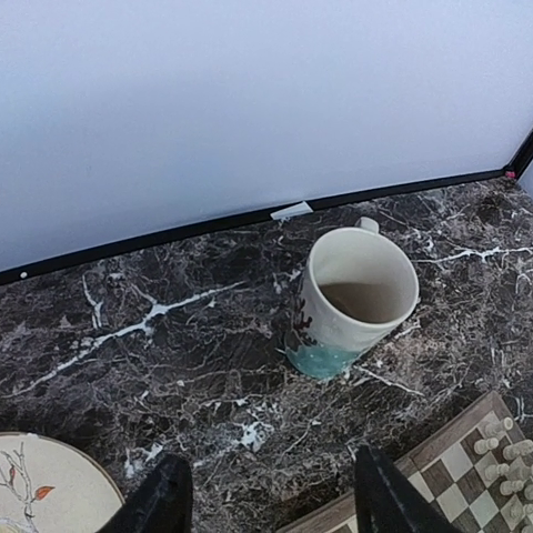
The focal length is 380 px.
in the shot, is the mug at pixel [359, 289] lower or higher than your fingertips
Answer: Higher
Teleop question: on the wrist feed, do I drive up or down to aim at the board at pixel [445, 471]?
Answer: Down
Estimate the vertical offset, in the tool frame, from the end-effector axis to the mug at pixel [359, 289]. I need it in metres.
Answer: Down 0.074 metres
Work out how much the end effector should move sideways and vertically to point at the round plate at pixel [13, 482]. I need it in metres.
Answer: Left 0.230 metres, down 0.193 metres
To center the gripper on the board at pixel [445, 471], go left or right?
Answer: Right
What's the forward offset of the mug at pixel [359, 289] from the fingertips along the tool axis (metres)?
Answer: Approx. 0.251 metres
